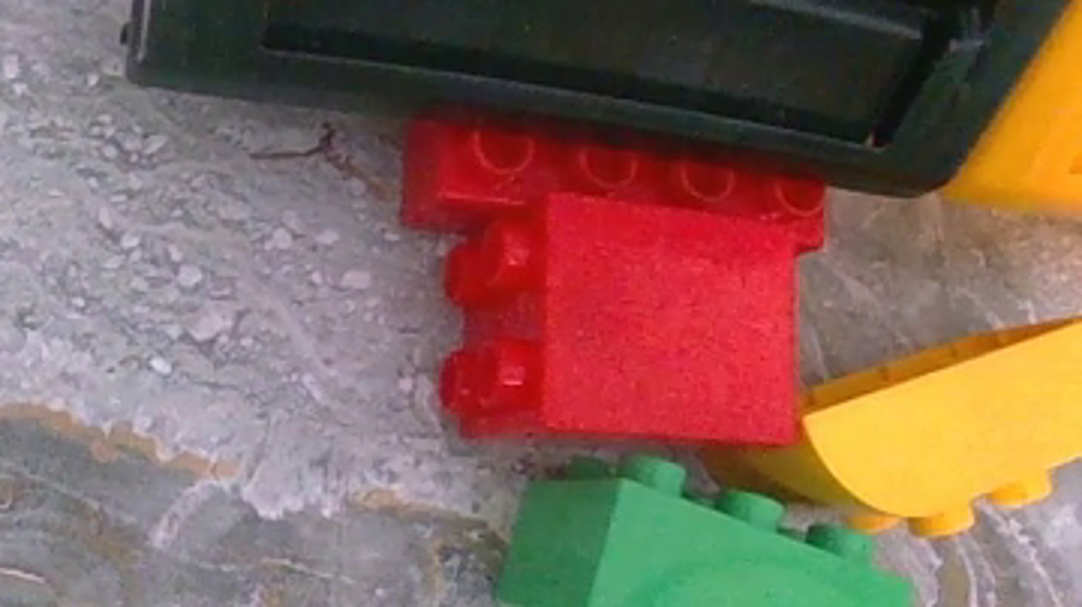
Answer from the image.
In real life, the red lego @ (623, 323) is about 47 mm long.
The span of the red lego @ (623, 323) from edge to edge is 31 mm.
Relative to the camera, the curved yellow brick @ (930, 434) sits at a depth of 169 mm.
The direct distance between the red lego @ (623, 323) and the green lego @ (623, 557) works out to 30 mm.
